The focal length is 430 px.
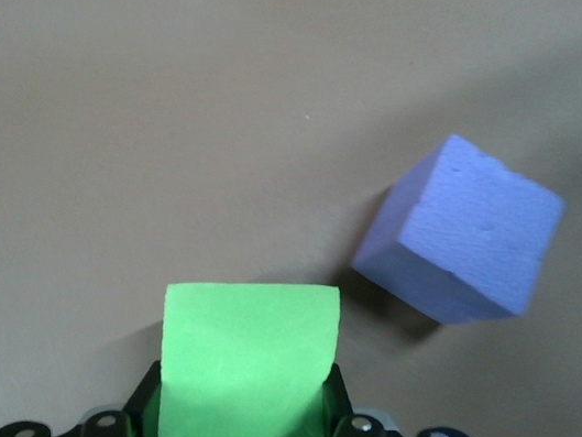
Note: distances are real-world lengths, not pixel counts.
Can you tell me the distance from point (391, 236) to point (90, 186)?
150mm

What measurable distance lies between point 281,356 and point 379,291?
99 millimetres

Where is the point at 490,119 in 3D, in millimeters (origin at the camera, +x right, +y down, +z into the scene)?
(122, -61, 269)

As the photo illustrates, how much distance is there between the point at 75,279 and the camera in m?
0.200

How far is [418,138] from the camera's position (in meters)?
0.256

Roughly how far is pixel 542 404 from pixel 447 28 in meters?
0.231

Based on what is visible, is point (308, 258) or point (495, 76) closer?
point (308, 258)

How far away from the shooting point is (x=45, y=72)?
0.229m

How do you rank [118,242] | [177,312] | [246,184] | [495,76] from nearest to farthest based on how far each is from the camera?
[177,312] → [118,242] → [246,184] → [495,76]

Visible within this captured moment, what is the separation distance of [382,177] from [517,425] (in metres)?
0.145

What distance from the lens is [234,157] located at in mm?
233

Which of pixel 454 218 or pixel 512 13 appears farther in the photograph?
pixel 512 13

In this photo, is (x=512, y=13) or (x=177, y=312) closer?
(x=177, y=312)

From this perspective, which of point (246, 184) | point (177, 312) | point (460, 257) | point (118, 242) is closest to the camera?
point (177, 312)

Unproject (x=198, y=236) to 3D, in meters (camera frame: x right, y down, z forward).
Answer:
(-0.047, 0.009, 0.216)

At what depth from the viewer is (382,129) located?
25.4 cm

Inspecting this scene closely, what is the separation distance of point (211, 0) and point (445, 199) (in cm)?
18.6

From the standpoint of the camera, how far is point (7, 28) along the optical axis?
233 millimetres

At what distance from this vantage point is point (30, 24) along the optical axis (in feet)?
0.772

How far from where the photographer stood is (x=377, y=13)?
0.917 ft

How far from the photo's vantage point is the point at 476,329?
0.745 ft

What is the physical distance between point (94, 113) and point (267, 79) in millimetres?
99

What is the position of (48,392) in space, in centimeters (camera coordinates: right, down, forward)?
(-10.9, 7.8, 18.3)
